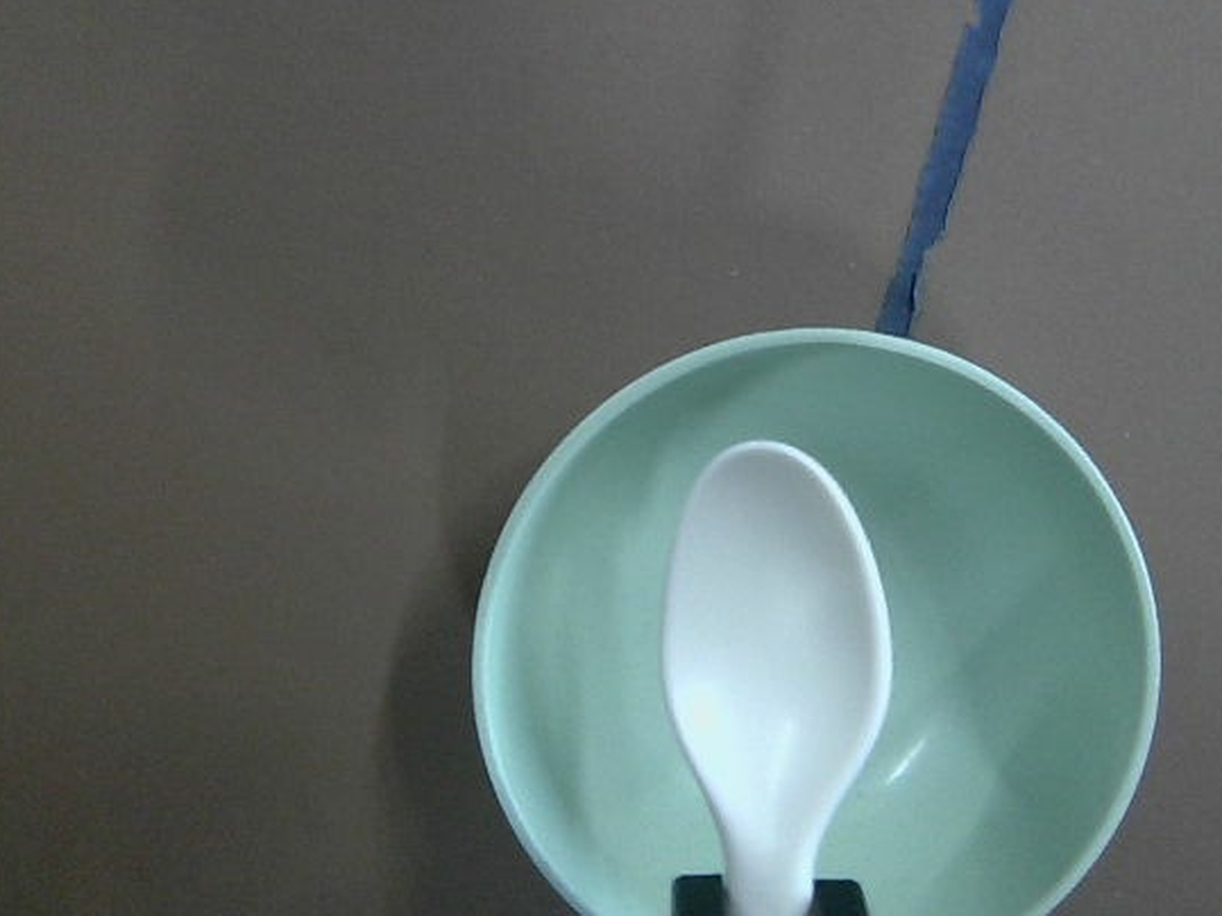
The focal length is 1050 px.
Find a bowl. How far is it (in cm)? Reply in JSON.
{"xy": [994, 790], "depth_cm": 23.5}
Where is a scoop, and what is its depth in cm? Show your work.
Position in the image: (776, 622)
Endpoints: (665, 677), (889, 677)
Size in the image = 889 - 665 = 224 px
Physical size ≈ 3.5 cm
Depth = focal length * physical size / size in the image = 1050 * 3.5 / 224 = 16.4 cm
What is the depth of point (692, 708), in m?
0.165
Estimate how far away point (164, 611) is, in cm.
26.0
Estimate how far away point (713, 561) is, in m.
0.178
